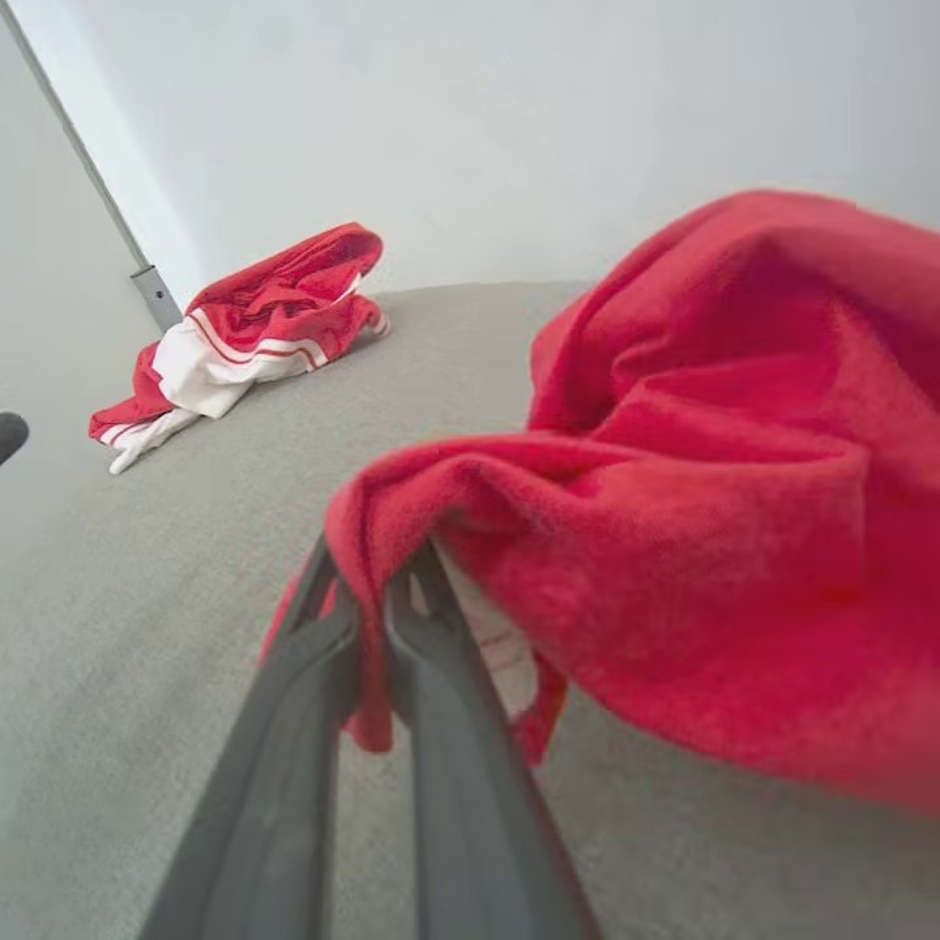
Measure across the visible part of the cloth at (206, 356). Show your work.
Real size ≈ 24.7 cm
Edge pixels: (91, 417), (370, 271)
Size in the image = sqrt((370 - 91)^2 + (417 - 271)^2) = 315 px
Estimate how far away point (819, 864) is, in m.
0.135
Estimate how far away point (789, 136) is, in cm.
45.7
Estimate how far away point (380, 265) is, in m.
0.825
